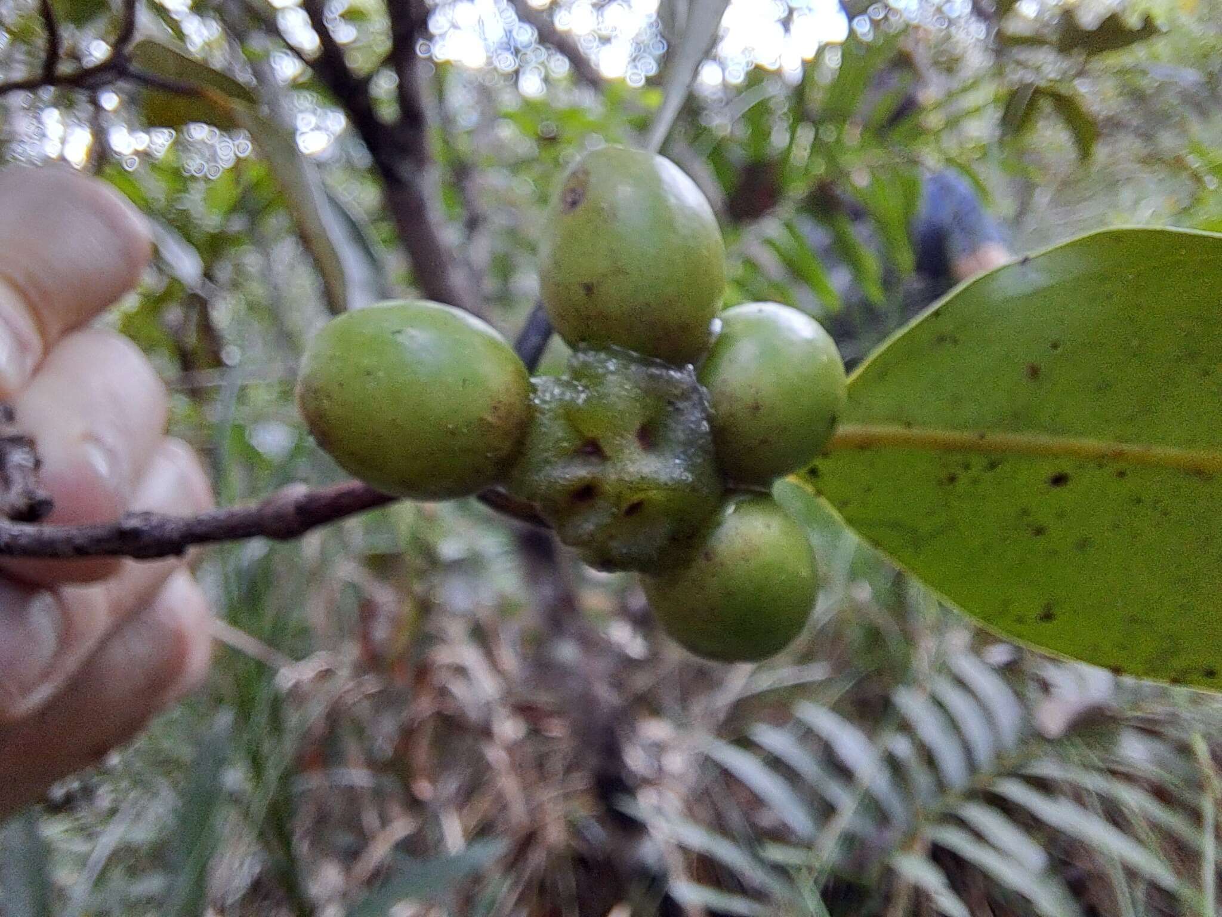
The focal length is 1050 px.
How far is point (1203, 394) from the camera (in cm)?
14.1
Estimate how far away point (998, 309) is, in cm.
14.6
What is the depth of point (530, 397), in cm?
14.4
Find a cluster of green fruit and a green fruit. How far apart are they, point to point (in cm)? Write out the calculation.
Cluster of green fruit: at (614, 408), depth ~ 14.0 cm
Green fruit: at (414, 399), depth ~ 13.0 cm
Offset across the image ~ 2.5 cm
Depth offset = 14.0 - 13.0 = 1.0 cm
Distance = sqrt(offset across the image**2 + depth offset**2) = sqrt(2.5**2 + 1.0**2) = 2.7 cm
